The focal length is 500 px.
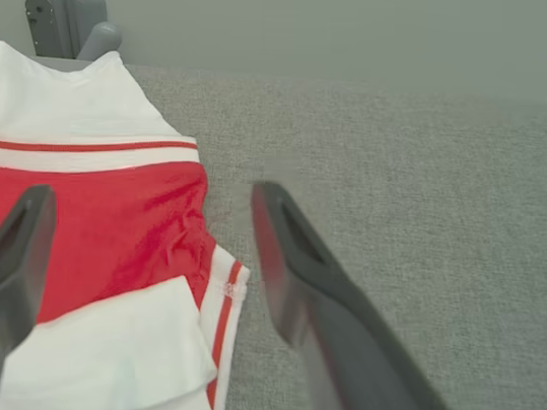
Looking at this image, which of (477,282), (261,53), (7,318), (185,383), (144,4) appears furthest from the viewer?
(261,53)

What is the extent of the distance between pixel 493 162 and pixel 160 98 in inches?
7.71

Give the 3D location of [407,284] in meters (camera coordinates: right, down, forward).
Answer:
(0.058, 0.036, 0.255)

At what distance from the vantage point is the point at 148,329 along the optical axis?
0.186 m

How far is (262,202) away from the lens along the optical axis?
10.3cm

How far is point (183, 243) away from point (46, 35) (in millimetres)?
508

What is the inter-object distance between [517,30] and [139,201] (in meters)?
0.558

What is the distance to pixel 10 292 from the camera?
74 millimetres

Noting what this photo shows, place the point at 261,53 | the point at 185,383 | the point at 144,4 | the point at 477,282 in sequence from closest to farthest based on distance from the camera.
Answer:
the point at 185,383
the point at 477,282
the point at 144,4
the point at 261,53

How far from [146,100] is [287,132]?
8.5 centimetres

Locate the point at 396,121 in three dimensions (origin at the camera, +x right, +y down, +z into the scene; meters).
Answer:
(0.073, -0.052, 0.333)

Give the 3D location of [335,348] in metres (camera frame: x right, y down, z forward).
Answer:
(0.008, 0.020, 0.078)

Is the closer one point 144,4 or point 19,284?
point 19,284

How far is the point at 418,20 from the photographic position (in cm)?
61.7

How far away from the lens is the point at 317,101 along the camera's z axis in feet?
1.108

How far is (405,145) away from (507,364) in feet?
0.413

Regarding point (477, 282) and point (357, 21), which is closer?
point (477, 282)

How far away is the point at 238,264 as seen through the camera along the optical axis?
0.218m

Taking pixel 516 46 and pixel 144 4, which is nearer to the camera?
pixel 144 4

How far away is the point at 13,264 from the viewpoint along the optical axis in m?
0.077

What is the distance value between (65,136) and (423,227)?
0.187 meters

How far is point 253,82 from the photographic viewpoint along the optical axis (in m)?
0.347

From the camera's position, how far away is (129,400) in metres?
0.172
